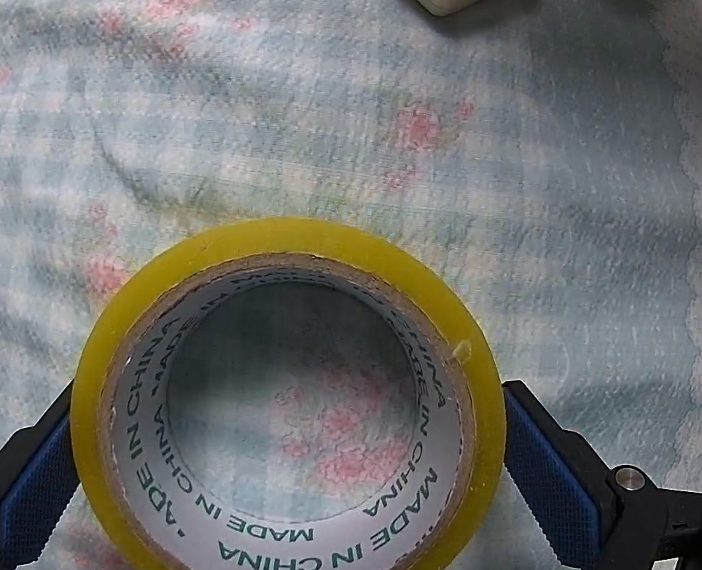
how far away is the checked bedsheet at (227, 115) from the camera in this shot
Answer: 11.2 cm
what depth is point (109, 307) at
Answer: 8.0 cm
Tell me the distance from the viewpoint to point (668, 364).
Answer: 11.9 cm
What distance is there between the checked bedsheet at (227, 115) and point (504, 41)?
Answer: 9.0 cm
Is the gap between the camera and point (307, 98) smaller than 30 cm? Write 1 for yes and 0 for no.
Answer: 1
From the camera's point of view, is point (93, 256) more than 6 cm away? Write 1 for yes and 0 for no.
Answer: 1
